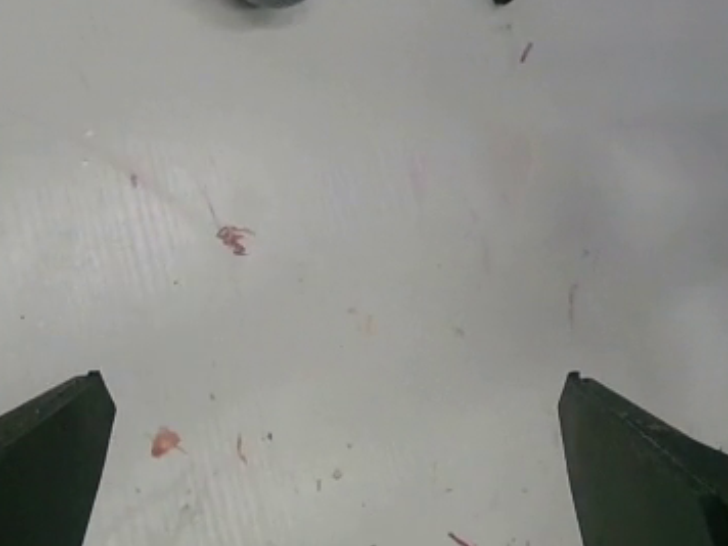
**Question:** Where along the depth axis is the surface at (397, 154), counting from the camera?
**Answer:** Its depth is about 0.420 m.

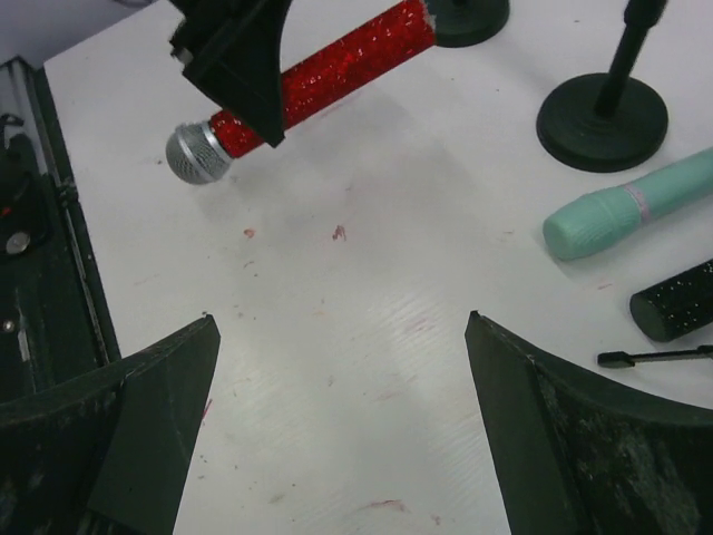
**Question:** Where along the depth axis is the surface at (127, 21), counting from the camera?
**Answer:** Its depth is about 0.655 m.

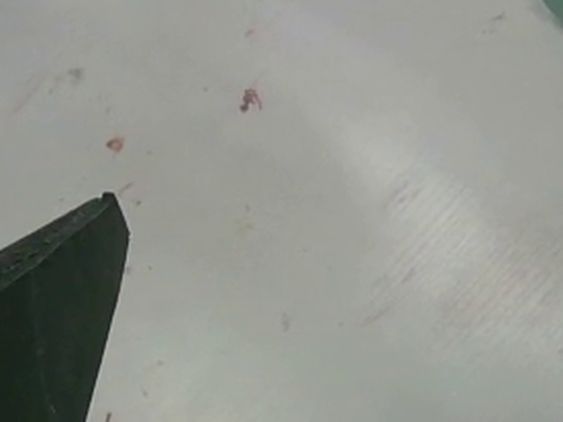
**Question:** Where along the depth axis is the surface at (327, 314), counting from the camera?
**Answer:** Its depth is about 0.403 m.

